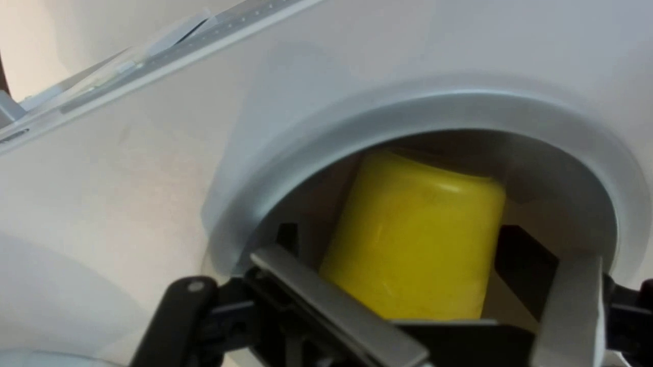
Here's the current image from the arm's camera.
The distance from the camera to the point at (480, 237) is 13 cm.
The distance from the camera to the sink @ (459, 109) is 10 cm.
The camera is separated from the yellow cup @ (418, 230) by 13 cm.
